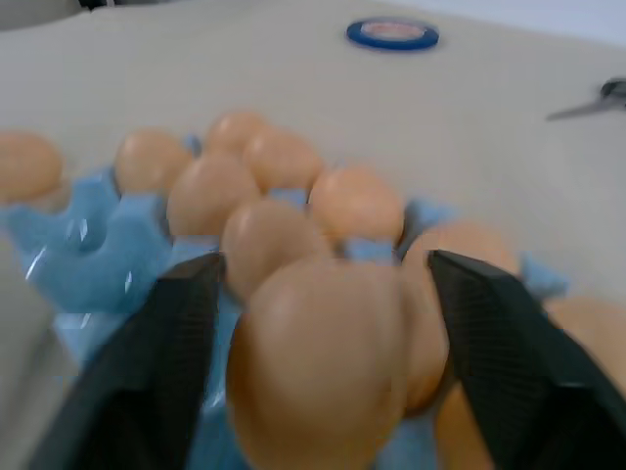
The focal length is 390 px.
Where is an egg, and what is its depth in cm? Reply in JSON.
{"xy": [316, 372], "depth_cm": 7.7}
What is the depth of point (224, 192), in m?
0.17
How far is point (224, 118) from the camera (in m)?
0.23
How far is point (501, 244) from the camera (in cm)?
15.2
